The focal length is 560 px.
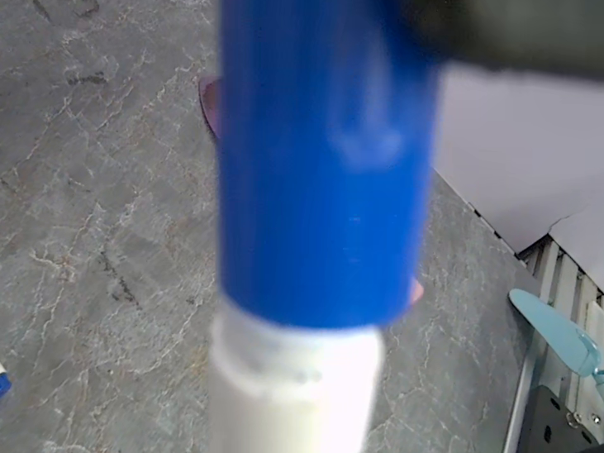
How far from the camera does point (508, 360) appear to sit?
0.452 m

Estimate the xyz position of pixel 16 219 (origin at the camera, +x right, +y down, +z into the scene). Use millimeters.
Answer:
(-139, -3, 262)

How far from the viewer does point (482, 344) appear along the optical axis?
44.1cm

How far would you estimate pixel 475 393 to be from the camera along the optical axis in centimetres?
40.2

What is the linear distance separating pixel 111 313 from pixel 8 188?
0.078m

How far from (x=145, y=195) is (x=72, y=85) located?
7.9 cm

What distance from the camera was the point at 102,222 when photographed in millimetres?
291

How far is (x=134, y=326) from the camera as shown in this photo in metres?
0.268

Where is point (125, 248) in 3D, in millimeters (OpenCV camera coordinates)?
(-95, 12, 291)

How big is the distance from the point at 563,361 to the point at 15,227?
45.3cm

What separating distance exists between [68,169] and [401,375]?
0.236 metres

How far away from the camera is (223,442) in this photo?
4.5cm

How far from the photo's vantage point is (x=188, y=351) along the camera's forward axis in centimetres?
27.8

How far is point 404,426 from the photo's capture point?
13.47 inches

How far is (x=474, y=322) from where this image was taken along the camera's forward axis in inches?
17.73

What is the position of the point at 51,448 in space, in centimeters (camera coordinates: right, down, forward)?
(-10.3, 8.5, 21.3)

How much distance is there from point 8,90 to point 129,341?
0.493ft
